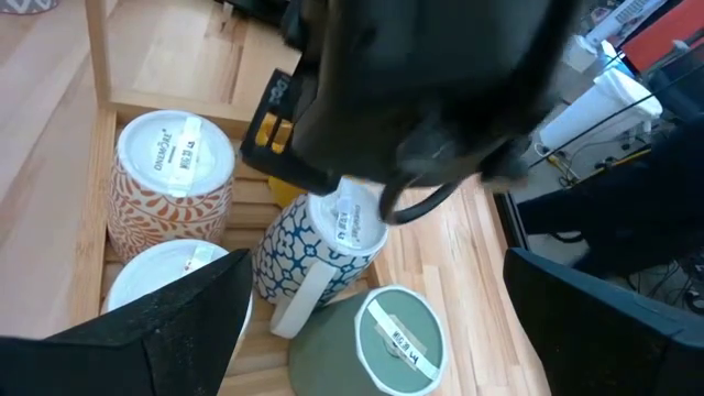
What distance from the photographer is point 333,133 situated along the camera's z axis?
10.1 cm

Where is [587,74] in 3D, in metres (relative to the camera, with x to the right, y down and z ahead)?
(2.658, -1.416, 3.952)

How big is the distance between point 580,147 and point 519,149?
122.86 inches

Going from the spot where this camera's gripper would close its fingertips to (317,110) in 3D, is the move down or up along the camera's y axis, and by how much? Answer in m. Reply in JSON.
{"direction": "up", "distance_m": 0.044}

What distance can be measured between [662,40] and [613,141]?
68.58 inches

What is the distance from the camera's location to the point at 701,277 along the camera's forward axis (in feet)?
7.252

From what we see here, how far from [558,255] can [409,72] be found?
232.9 cm

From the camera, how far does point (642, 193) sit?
1.960 meters

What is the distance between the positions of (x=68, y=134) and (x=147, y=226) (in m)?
0.162

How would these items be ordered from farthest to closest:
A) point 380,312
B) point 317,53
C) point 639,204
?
point 639,204 > point 380,312 > point 317,53

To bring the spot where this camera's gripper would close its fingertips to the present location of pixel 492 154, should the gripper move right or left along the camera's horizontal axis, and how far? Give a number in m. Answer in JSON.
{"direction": "right", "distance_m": 0.032}

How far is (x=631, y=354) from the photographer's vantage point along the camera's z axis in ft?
0.213

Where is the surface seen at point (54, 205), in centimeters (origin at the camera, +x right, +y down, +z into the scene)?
(-22.0, 0.3, 26.4)

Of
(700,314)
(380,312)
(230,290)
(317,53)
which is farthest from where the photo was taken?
(700,314)

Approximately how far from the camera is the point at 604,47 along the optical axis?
152.83 inches

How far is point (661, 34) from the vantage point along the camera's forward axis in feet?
11.421

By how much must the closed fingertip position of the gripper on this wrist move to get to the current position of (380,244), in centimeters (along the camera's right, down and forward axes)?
(1.0, 1.2, 14.1)

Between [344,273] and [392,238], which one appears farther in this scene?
[392,238]

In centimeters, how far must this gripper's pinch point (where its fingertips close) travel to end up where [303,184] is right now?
9.0

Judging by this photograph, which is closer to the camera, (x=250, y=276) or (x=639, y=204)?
(x=250, y=276)

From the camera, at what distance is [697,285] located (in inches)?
87.52

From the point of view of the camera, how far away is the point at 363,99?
0.293 ft

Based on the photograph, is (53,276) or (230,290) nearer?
(230,290)

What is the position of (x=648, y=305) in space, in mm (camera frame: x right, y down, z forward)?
(59, 20, 69)

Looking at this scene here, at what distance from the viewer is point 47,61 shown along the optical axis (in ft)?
1.046

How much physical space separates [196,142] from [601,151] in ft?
10.805

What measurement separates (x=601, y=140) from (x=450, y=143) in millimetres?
3121
